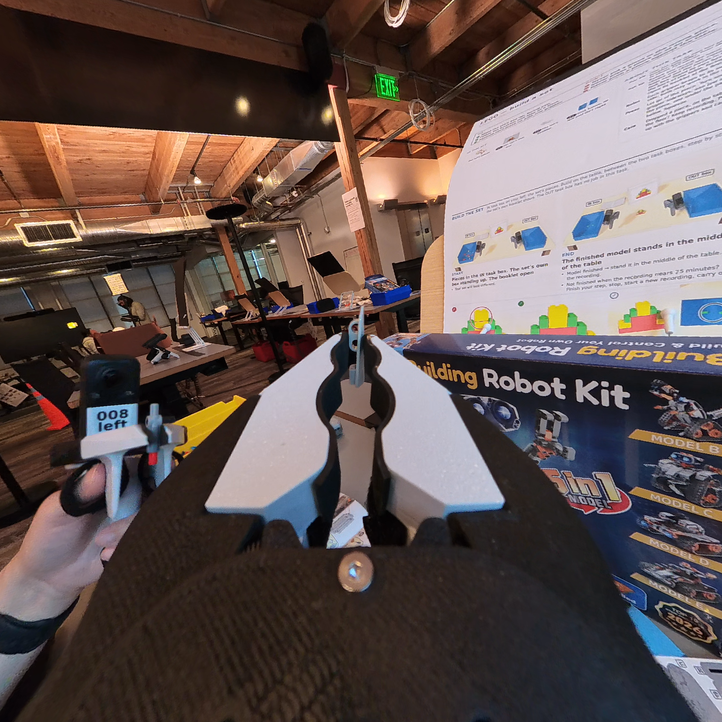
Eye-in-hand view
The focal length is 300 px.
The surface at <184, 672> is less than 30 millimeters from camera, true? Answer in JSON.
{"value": false}
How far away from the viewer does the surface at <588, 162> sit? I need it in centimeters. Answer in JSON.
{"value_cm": 31.8}
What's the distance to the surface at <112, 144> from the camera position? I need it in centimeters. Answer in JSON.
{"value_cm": 421.6}
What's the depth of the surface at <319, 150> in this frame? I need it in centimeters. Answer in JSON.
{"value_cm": 411.0}
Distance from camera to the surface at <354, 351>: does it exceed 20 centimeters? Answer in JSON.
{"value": false}
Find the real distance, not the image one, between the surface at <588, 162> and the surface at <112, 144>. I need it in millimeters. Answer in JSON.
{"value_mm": 6062}
